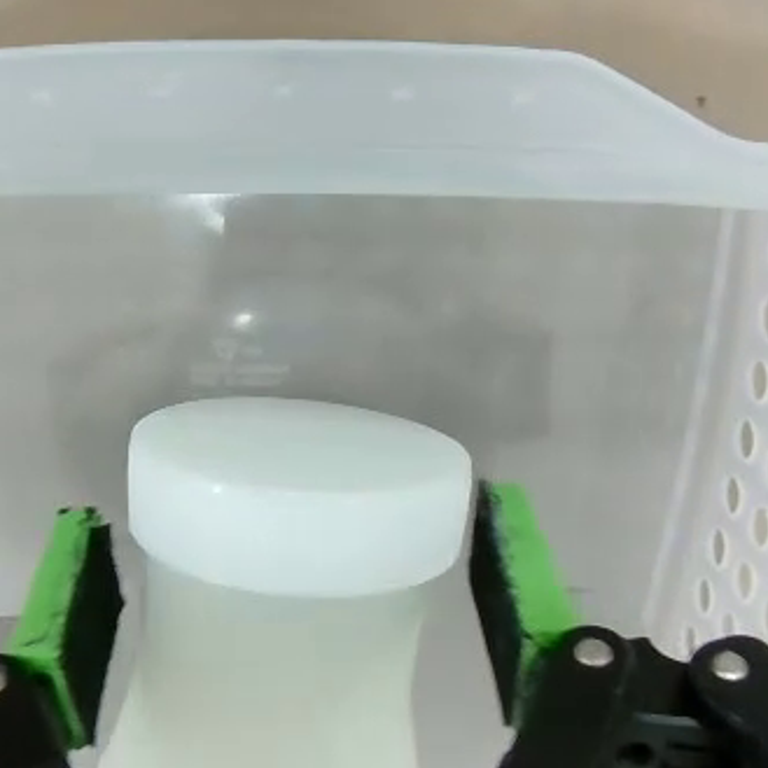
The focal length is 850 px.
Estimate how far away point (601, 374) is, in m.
0.15
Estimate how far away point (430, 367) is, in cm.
15.3
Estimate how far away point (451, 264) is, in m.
0.15
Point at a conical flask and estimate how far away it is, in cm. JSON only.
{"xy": [283, 491], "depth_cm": 11.3}
